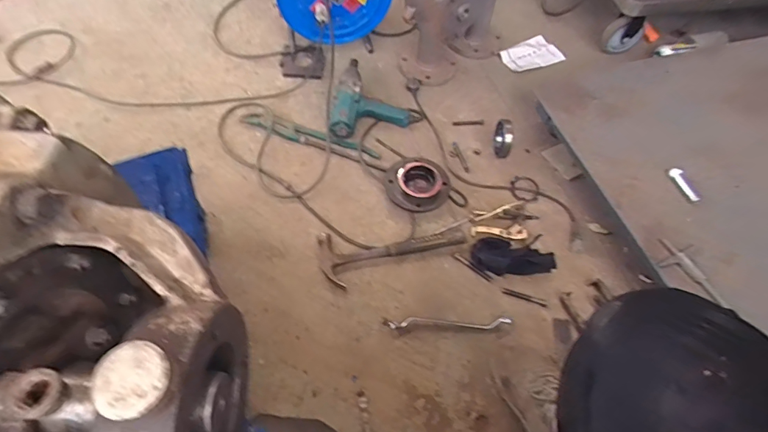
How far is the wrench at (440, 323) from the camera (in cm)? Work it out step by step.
Edges: (383, 324), (512, 323)
Actual span across the view ≈ 25.7 cm
Span in pixels = √((512 − 383)² + (324 − 323)²) = 129 px
Focal length ≈ 430 px
Distance from the camera = focal length × actual span ÷ span in pixels = 430 × 25.7 ÷ 129 = 85.7 cm
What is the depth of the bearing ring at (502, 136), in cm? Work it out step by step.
Edges: (506, 119), (498, 158)
Actual span across the view ≈ 10.1 cm
Span in pixels = √((506 − 498)² + (158 − 119)²) = 40 px
Distance from the camera = focal length × actual span ÷ span in pixels = 430 × 10.1 ÷ 40 = 108.6 cm
